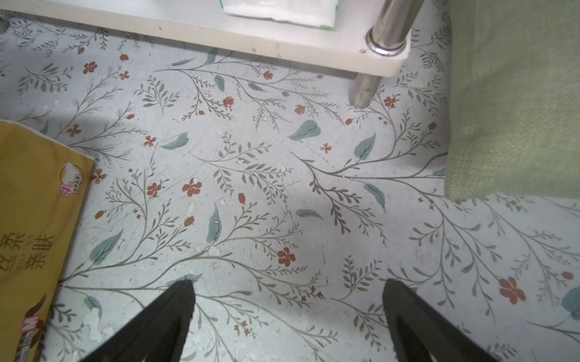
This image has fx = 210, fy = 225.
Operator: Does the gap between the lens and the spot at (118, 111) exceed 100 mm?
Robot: yes
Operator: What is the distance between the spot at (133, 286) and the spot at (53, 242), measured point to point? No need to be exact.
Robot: They're about 70 mm apart.
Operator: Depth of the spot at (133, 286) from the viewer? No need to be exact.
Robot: Roughly 169 mm from the viewpoint.
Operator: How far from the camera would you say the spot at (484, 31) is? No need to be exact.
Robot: The depth is 157 mm.
